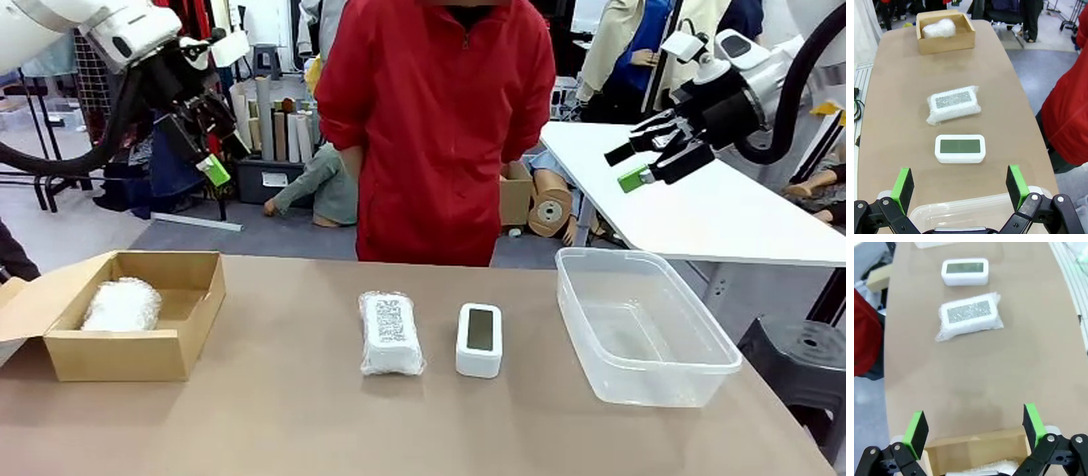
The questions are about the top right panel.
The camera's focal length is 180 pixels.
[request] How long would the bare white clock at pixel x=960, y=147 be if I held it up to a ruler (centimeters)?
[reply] That's around 13.5 centimeters.
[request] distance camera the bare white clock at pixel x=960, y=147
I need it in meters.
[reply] 0.473 meters or so.
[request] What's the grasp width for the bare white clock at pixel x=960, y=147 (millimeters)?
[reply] 78 millimeters, roughly.
